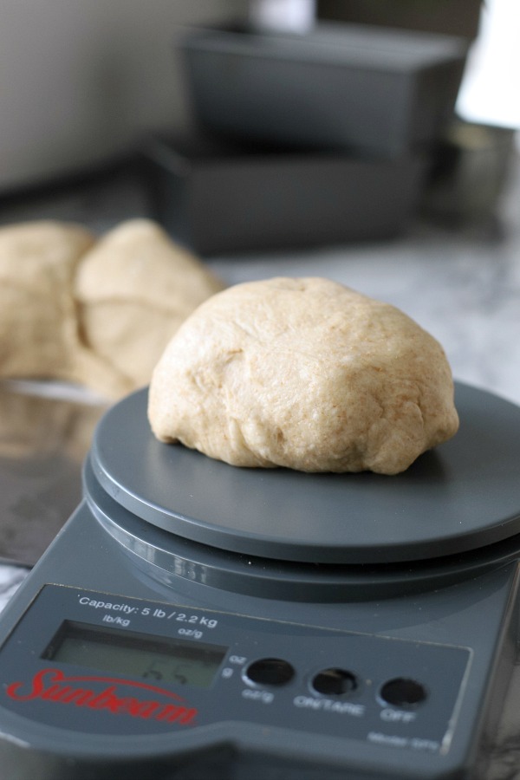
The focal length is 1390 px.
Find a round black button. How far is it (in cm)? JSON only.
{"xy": [269, 672], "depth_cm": 44.7}
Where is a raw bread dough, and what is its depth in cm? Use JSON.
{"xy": [304, 380], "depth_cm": 50.5}
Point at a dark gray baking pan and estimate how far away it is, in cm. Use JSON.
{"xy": [326, 85], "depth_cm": 94.3}
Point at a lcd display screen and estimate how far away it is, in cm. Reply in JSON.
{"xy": [136, 653], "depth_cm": 45.9}
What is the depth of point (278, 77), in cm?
96.2
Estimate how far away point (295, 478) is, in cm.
51.1
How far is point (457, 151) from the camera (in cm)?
103.7
